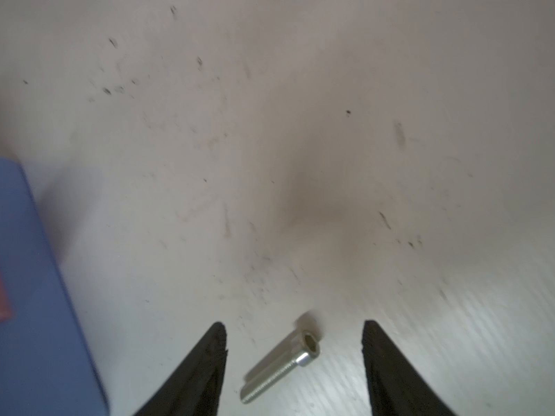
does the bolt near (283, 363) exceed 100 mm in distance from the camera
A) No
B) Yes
B
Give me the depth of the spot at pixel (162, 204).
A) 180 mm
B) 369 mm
A
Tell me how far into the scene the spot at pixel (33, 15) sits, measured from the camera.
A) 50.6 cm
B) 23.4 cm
B
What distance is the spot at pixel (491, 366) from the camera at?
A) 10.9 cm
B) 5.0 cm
A
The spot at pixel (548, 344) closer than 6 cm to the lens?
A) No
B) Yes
A
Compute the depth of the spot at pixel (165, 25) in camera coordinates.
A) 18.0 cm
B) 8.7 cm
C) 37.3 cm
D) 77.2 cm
A
